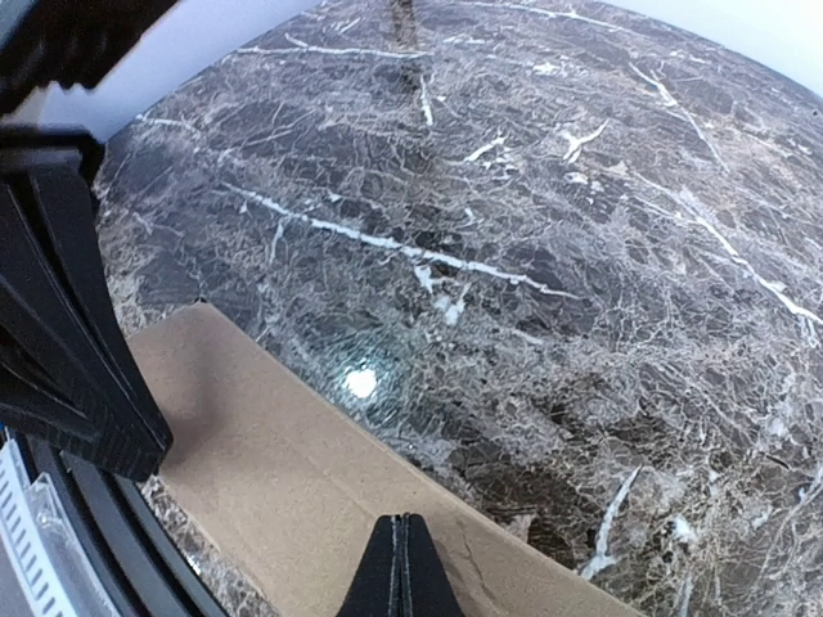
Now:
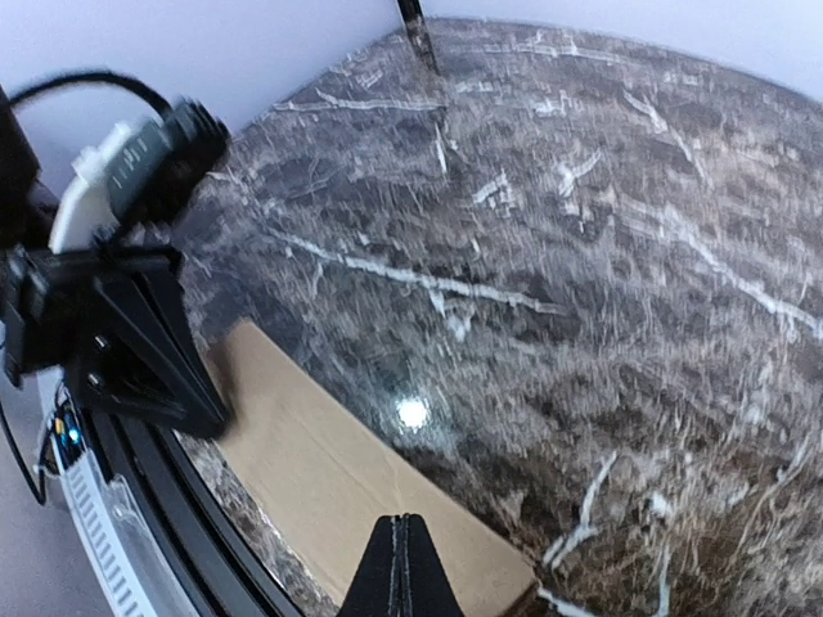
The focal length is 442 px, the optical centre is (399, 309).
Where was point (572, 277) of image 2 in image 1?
[583, 254]
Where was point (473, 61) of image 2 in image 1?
[462, 12]
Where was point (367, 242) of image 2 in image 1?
[336, 198]
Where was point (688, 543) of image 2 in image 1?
[711, 570]
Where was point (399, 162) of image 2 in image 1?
[376, 111]
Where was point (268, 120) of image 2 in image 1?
[228, 62]
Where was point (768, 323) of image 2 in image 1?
[790, 324]
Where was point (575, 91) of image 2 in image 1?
[576, 53]
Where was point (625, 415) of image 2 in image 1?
[646, 423]
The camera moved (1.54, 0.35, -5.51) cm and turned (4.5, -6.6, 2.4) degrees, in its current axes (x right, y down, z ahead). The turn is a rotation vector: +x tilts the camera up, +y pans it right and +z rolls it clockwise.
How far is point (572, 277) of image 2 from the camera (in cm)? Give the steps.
Same point in image 1: (583, 254)
Lens distortion: too large to triangulate
Depth ≈ 28.5 cm
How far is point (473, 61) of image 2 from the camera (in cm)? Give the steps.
Same point in image 1: (462, 12)
Lens distortion: too large to triangulate
Depth ≈ 52.3 cm
